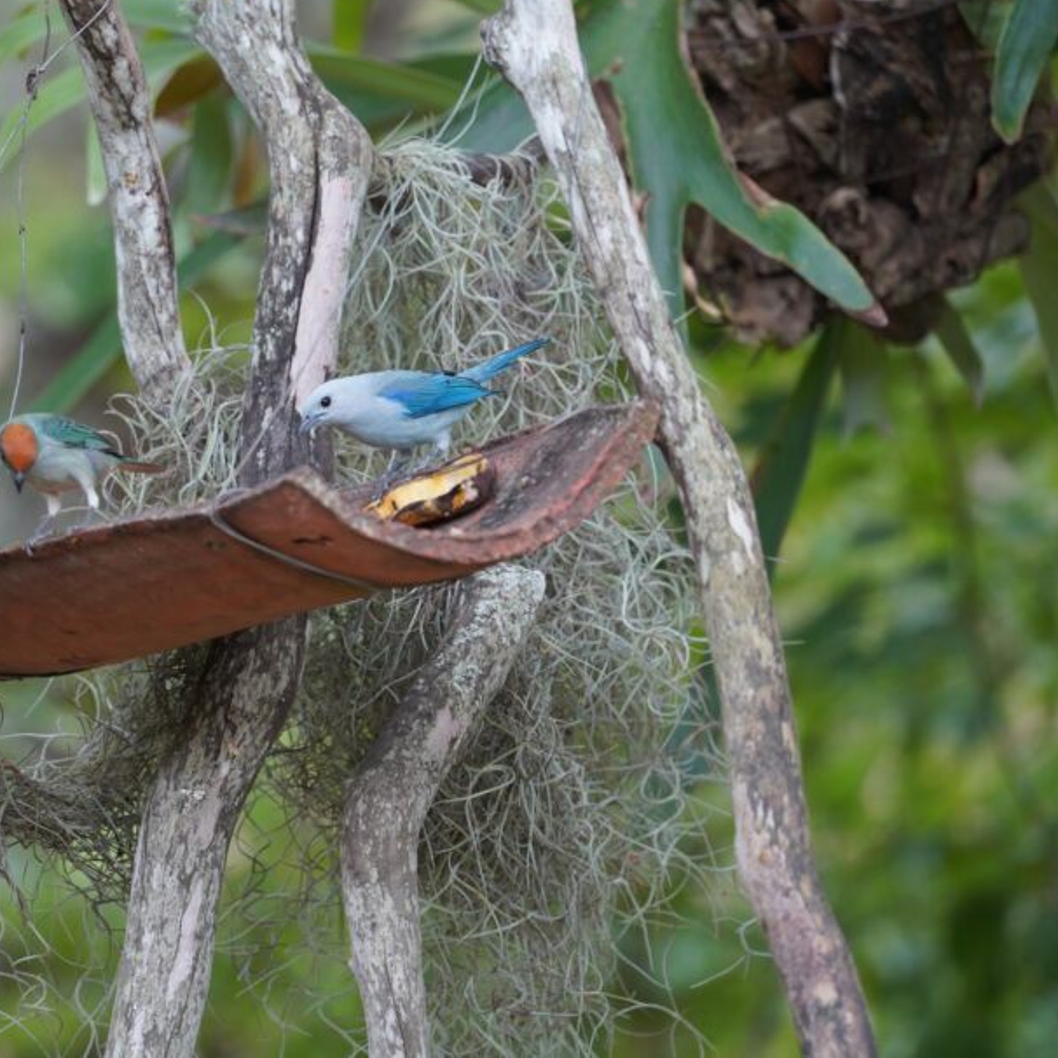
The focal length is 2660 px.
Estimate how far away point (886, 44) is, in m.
1.910
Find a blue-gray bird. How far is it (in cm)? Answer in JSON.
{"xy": [405, 402], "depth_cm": 152.1}
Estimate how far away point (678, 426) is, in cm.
151.7
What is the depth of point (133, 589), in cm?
137.1
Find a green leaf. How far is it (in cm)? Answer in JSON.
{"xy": [685, 116], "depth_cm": 183.4}
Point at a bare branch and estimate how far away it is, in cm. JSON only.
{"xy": [117, 140], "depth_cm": 158.6}
